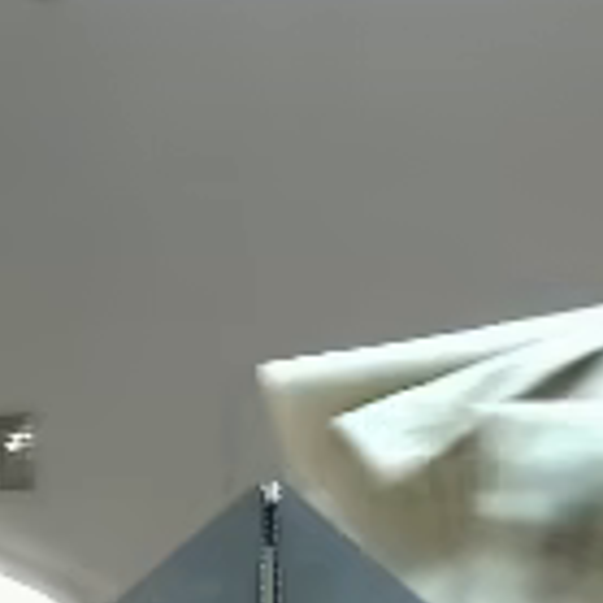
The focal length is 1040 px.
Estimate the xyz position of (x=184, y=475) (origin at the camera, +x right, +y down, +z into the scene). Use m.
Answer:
(-0.054, 0.080, 0.479)

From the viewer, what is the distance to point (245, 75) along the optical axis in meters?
0.489

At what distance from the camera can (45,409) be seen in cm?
48.9

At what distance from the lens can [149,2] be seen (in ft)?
1.624

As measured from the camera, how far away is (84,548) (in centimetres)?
48.1

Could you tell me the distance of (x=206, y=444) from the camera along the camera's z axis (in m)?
0.479

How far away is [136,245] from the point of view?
49.0cm

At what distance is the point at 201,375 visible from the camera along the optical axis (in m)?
0.481

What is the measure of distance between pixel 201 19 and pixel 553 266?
0.198 m

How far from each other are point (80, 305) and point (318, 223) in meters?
0.119

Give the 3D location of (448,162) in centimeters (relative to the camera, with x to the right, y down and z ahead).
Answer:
(6.6, -6.2, 47.4)

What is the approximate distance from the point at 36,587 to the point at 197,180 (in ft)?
0.678

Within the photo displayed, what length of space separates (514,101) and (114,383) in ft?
0.731

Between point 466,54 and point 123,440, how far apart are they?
0.776ft

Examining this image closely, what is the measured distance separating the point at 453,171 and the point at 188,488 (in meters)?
0.188

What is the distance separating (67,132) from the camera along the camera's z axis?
49.9 cm

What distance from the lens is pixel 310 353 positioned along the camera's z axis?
1.558 feet

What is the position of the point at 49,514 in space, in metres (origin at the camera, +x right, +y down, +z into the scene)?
(-0.119, 0.100, 0.485)
